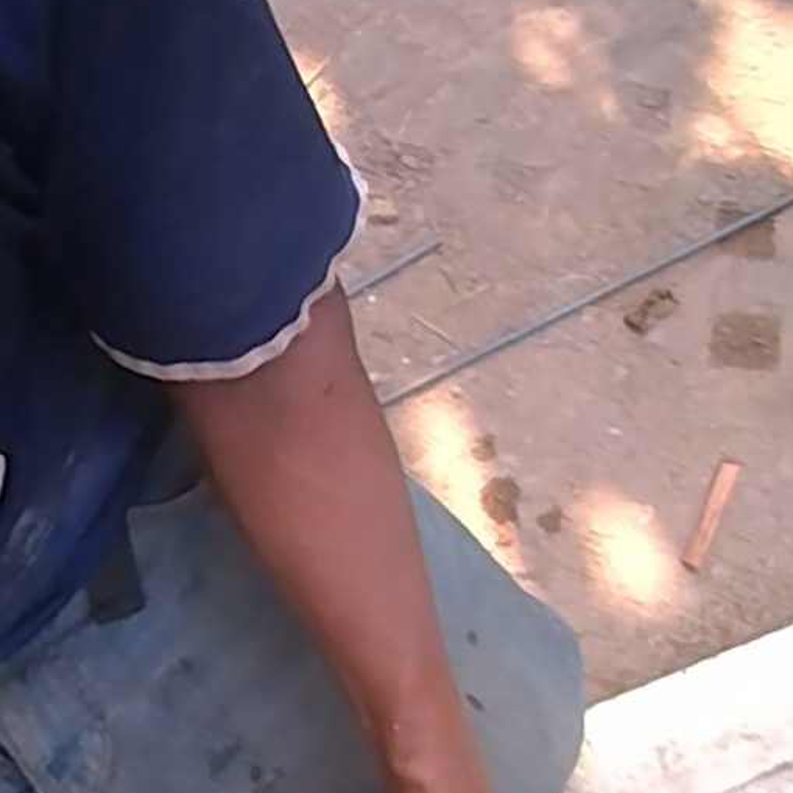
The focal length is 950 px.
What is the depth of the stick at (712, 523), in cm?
77.0
